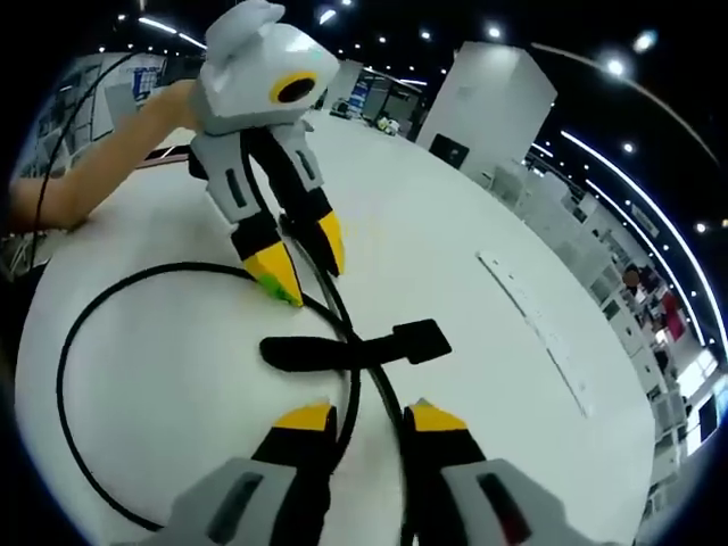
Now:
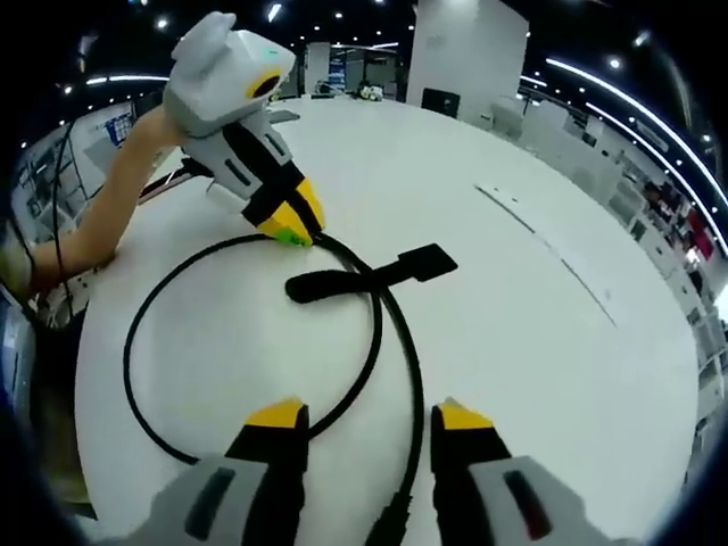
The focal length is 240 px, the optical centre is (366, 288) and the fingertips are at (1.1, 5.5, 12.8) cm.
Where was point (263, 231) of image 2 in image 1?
[248, 268]
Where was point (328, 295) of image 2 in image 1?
[310, 368]
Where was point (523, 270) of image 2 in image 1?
[512, 358]
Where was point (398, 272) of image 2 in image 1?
[391, 348]
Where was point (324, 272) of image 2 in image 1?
[308, 338]
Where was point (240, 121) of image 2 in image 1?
[270, 129]
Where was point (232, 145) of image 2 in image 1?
[246, 153]
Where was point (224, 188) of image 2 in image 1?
[213, 200]
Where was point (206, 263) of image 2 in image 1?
[180, 279]
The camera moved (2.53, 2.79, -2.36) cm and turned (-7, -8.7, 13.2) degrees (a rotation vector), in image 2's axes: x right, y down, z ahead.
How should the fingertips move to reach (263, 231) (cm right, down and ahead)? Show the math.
In image 1: (248, 268)
Lens distortion: too large to triangulate
Depth ≈ 17.7 cm
Right of the camera ≈ -8.3 cm
Down from the camera ≈ -4.6 cm
From the fingertips = (right, down, depth) - fingertips = (-8.3, -4.6, 17.7) - (1.1, 5.5, 12.8) = (-9.4, -10.1, 4.9) cm
Would closing now pinch that exact spot? no
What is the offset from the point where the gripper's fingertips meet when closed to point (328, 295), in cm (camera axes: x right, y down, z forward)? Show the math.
In image 1: (310, 368)
Lens distortion: too large to triangulate
Depth ≈ 16.6 cm
Right of the camera = (x - centre x) × depth / focal length = (328 - 366) × 16.6 / 240 = -2.6 cm
Down from the camera = (y - centre y) × depth / focal length = (295 - 288) × 16.6 / 240 = 0.5 cm
From the fingertips = (right, down, depth) - fingertips = (-2.6, 0.5, 16.6) - (1.1, 5.5, 12.8) = (-3.7, -5.0, 3.8) cm
Would closing now pinch that exact spot? no
